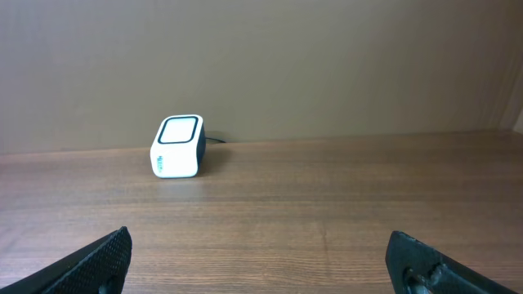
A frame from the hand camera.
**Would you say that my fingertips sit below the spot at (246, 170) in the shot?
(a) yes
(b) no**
a

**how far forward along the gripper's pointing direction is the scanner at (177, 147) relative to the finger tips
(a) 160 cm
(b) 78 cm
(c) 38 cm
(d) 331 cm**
c

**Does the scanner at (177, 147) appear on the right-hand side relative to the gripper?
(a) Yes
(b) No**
b

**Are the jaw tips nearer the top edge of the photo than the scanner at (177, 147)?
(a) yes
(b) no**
b

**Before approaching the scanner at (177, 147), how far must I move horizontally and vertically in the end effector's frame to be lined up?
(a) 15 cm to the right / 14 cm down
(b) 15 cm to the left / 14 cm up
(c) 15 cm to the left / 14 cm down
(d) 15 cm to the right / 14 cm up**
c

